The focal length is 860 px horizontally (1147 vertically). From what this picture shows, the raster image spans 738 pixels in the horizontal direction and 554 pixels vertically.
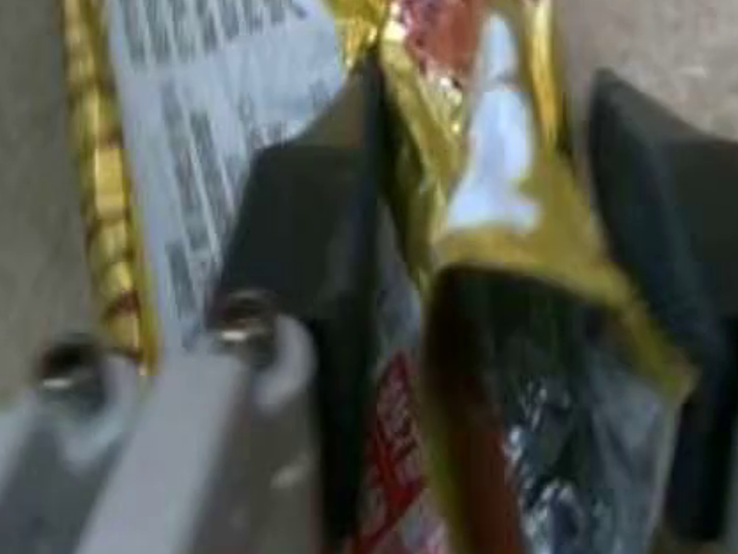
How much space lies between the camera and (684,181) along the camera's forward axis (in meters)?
0.11

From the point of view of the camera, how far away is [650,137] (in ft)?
0.37

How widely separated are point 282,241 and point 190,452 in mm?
30

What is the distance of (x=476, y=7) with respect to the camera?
125mm

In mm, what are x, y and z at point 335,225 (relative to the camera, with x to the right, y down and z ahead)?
(-4, -5, 102)

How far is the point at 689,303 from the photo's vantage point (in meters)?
0.10

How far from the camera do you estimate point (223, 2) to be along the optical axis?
14.0cm

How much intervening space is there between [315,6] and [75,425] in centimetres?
6.9

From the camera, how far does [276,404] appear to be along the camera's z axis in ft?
0.28

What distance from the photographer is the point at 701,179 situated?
4.22 inches

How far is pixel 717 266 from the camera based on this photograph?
9.8cm

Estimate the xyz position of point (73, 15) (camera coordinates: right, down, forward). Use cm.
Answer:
(-4.9, -3.3, 14.5)

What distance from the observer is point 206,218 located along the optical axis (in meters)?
0.13

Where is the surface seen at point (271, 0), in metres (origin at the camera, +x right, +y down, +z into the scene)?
(-0.016, -0.033, 0.138)
